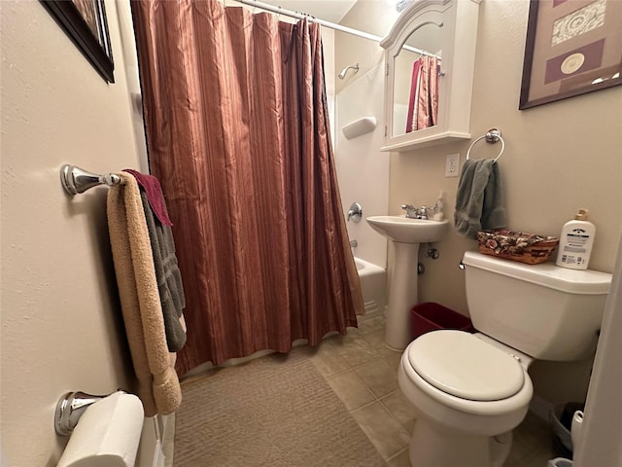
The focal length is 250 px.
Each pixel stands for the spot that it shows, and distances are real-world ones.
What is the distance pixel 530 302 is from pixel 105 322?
4.33ft

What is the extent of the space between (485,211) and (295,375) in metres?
1.30

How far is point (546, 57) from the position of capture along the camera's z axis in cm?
97

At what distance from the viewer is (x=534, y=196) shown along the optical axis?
3.49ft

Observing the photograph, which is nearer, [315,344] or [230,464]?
[230,464]

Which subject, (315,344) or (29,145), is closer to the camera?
(29,145)

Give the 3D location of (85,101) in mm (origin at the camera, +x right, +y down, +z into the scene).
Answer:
(-515, -300, 572)

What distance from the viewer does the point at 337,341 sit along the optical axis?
5.67ft

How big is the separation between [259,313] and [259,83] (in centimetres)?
127

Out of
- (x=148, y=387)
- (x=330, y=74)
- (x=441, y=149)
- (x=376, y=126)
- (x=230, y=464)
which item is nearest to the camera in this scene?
(x=148, y=387)

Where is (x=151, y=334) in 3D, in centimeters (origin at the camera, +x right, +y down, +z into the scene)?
(-36, 23, 56)

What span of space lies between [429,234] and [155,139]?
1464 millimetres

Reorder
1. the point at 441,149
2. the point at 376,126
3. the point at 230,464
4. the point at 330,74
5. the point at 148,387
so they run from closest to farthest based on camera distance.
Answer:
1. the point at 148,387
2. the point at 230,464
3. the point at 441,149
4. the point at 376,126
5. the point at 330,74

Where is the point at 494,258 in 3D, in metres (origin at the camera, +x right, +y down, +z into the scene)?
(0.78, 0.11, 1.07)

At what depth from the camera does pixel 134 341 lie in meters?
0.59

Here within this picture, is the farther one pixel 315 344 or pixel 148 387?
pixel 315 344

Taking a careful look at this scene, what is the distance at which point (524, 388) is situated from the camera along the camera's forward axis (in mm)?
783

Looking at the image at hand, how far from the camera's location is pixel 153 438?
87cm

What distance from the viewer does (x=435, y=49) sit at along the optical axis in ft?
4.23

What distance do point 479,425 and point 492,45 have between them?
151 centimetres

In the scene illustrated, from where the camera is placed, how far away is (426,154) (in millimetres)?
1505

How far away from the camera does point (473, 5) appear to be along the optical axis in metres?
1.17

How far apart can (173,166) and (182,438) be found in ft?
3.97
